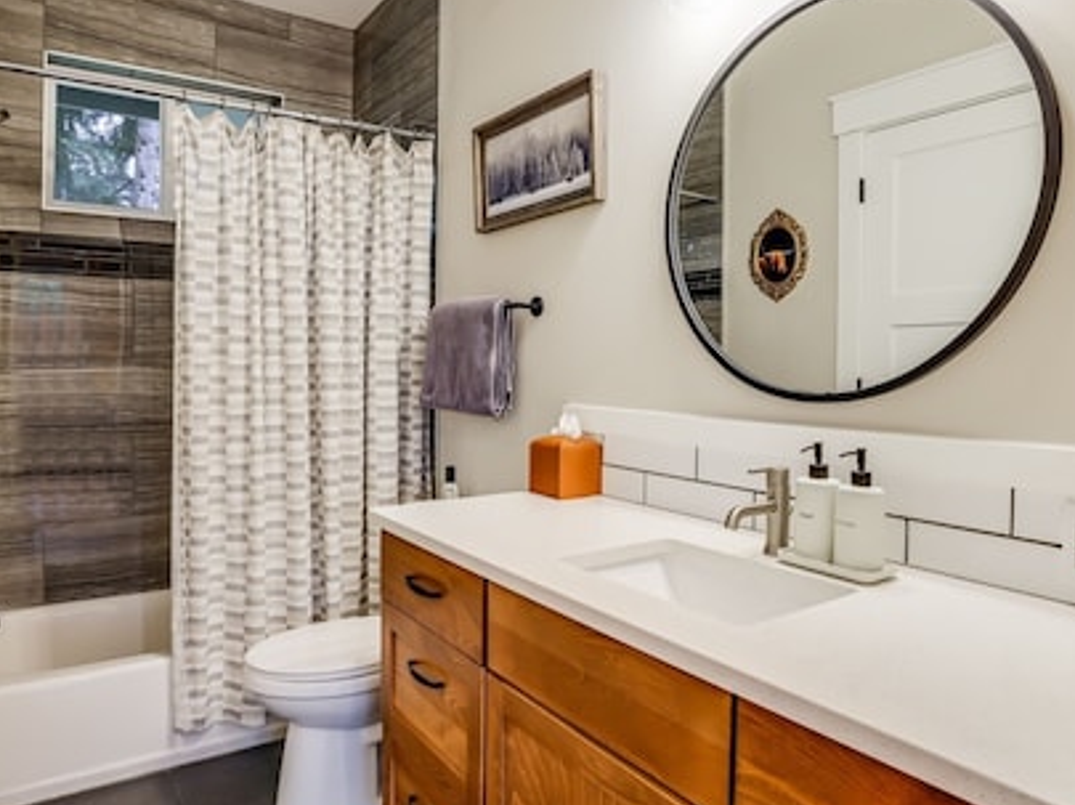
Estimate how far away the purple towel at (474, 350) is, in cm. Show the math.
Endpoints: (469, 299), (468, 414)
Actual size ~ 33.6 cm
Size in the image = sqrt((469 - 468)**2 + (414 - 299)**2) = 115 px
Focal length ~ 750 px
Distance from the camera = focal length * actual size / size in the image = 750 * 33.6 / 115 = 219.1 cm
